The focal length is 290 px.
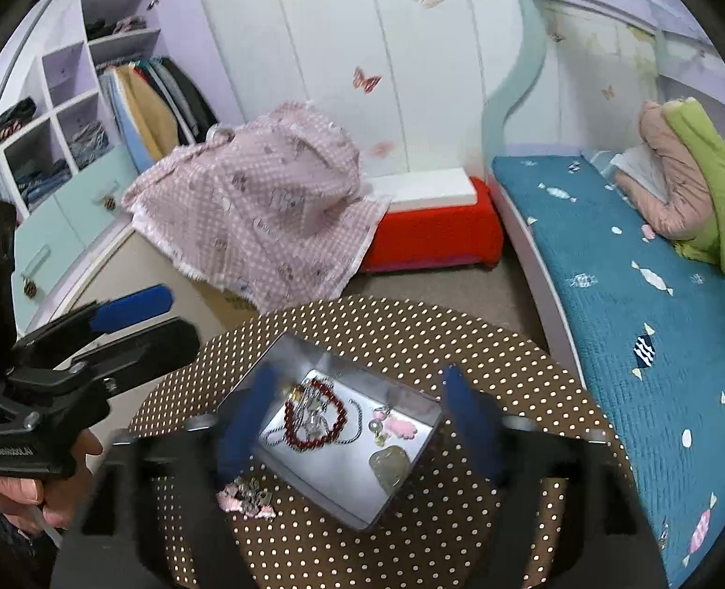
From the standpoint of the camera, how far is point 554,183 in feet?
3.013

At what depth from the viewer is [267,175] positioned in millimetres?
758

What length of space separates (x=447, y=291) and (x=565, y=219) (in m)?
0.612

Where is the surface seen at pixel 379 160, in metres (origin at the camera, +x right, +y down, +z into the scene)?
(0.083, -0.649, 1.295)

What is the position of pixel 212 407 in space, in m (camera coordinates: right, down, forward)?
(-0.164, 0.124, 0.269)

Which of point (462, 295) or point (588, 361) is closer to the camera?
point (588, 361)

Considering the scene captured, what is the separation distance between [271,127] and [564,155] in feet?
4.444

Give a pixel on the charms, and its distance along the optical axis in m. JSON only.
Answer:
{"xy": [247, 497], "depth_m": 0.189}

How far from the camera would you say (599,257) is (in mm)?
623

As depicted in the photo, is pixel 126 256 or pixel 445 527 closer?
pixel 445 527

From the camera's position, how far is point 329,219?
44.12 inches

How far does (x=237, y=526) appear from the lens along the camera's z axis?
17.2 cm

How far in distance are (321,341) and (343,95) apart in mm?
1220

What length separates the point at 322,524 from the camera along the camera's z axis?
17.0 cm

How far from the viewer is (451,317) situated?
0.286 m

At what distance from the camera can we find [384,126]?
3.832 feet

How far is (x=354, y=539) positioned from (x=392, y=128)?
139.3 cm

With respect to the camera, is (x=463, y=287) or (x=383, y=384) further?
(x=463, y=287)
